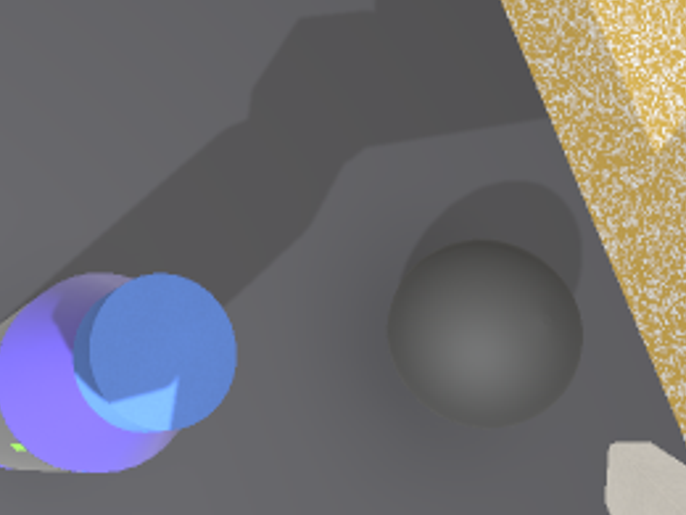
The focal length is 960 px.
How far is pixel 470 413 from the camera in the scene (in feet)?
1.10

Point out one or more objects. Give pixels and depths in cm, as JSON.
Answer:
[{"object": "bottle", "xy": [114, 360], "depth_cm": 17.7}]

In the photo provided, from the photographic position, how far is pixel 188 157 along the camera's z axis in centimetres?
34.9

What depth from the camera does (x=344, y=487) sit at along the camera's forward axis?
355mm

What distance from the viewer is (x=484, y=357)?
1.062 feet

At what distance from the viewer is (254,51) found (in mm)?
372

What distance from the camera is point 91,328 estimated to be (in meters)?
0.18

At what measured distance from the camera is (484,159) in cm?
41.7

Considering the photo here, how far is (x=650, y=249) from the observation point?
5.155 ft
